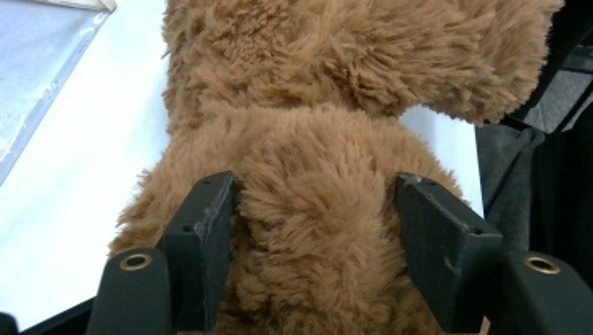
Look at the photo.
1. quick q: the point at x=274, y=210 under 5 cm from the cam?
No.
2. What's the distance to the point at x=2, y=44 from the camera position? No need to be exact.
27 cm.
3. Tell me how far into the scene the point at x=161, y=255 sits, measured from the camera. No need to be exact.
7 cm.
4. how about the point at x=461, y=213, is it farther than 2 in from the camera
Yes.
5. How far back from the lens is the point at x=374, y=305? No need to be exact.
9 cm.
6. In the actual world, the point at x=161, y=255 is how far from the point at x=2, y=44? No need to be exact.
31 cm.
